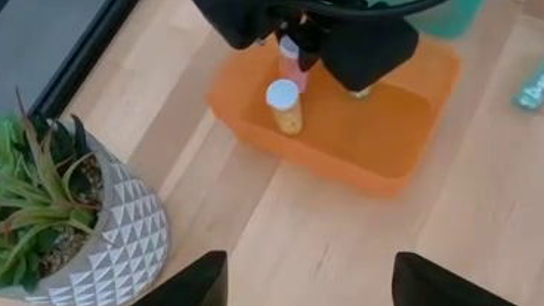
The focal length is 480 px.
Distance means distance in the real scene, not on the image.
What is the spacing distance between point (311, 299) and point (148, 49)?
31.9 centimetres

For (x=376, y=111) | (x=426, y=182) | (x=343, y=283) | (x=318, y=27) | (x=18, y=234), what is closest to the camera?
(x=18, y=234)

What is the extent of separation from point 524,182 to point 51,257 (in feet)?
1.25

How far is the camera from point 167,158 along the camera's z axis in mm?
471

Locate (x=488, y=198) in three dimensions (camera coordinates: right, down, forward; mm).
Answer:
(186, 40, 411)

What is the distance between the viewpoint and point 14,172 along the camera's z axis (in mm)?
306

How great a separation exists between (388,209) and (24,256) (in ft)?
0.95

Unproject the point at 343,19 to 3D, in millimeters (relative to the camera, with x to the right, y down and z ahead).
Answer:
(48, -89, 333)

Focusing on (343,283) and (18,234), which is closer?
(18,234)

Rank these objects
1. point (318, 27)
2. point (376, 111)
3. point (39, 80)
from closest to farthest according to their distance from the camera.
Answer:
point (318, 27)
point (376, 111)
point (39, 80)

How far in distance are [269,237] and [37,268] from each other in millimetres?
192

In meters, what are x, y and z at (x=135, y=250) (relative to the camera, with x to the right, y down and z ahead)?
(-0.106, 0.076, 0.363)

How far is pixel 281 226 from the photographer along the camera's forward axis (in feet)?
1.40

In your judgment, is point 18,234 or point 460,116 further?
point 460,116

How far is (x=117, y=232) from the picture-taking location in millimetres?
332

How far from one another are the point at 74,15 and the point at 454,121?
5.292 ft

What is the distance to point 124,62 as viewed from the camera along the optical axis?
1.730 ft

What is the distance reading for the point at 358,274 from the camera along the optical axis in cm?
40.0

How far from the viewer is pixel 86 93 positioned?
51.7 centimetres

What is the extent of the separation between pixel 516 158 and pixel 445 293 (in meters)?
0.39

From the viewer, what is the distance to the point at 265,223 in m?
0.43

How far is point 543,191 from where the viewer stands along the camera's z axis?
407 millimetres

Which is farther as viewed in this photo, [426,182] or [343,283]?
[426,182]
